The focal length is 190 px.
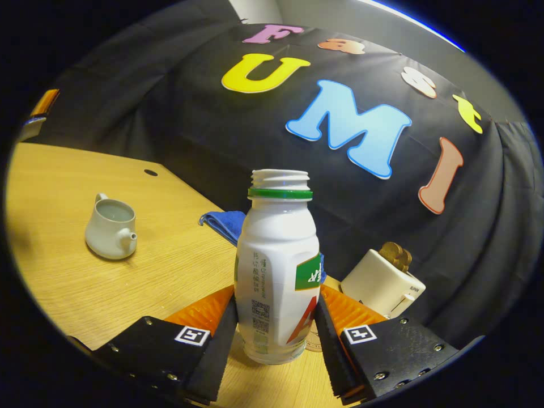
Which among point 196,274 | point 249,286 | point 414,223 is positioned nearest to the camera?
point 249,286

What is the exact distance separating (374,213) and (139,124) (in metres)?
0.972

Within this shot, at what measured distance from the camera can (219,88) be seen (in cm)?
56.2

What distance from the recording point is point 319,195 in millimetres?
504

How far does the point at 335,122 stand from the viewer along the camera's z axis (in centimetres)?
47.3

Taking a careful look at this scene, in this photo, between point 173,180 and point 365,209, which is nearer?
point 365,209

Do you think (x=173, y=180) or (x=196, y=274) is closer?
(x=196, y=274)

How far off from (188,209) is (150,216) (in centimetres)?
14.4

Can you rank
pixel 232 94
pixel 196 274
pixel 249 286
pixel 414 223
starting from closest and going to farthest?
pixel 249 286, pixel 196 274, pixel 414 223, pixel 232 94

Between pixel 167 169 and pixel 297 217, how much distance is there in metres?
0.744

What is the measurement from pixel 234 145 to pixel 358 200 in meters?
0.434

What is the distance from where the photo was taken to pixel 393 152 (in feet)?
1.447

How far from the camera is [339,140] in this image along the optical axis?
47.4 centimetres

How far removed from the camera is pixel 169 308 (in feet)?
0.554

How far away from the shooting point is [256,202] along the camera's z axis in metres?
0.099

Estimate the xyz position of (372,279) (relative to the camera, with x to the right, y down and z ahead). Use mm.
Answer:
(225, 190, 329)

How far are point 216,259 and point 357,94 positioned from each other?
68.5cm

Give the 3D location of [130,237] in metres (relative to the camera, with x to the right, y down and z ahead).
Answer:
(-0.182, 0.046, 0.175)

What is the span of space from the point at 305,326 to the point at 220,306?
6.2 cm

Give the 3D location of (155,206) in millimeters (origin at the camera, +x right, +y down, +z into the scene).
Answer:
(-304, 6, 402)

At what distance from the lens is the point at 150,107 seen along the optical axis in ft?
1.771

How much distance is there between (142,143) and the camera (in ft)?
1.903

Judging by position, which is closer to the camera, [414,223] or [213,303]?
[213,303]
